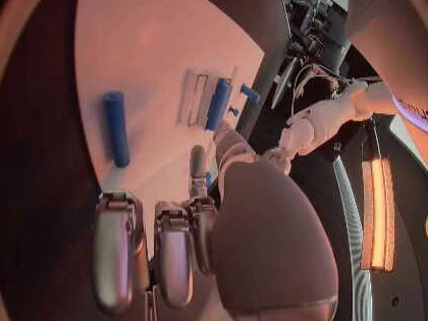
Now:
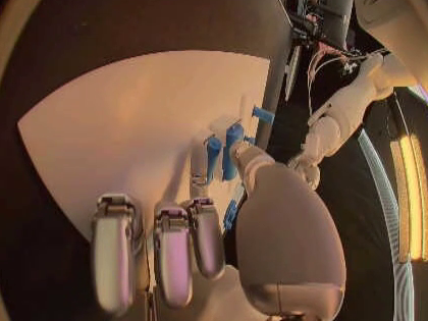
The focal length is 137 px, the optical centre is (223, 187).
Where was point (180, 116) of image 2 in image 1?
[185, 43]
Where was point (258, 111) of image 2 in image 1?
[246, 90]
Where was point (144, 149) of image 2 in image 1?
[152, 47]
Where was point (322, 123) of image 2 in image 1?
[300, 124]
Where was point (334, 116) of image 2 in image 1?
[312, 121]
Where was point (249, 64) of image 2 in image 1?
[246, 42]
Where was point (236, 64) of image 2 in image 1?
[236, 34]
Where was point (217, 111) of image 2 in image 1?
[213, 62]
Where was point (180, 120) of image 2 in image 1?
[184, 46]
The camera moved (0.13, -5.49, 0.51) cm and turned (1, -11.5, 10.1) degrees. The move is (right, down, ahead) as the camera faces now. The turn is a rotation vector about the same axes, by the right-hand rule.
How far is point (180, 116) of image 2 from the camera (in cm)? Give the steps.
Same point in image 1: (185, 43)
Lens distortion: too large to triangulate
Depth by eye ≈ 10.2 cm
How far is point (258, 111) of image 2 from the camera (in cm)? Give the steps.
Same point in image 1: (246, 90)
Lens distortion: too large to triangulate
Depth by eye ≈ 24.1 cm
